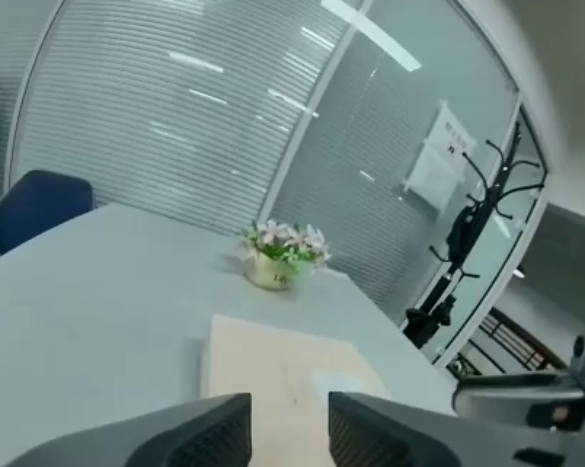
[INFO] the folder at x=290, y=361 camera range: 0.23 metres.
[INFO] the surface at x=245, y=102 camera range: 0.72 metres.
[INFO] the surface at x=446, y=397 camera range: 0.35 metres.
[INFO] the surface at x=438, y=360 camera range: 1.56 metres.
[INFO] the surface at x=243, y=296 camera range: 0.45 metres.
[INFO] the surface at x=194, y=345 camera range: 0.26 metres.
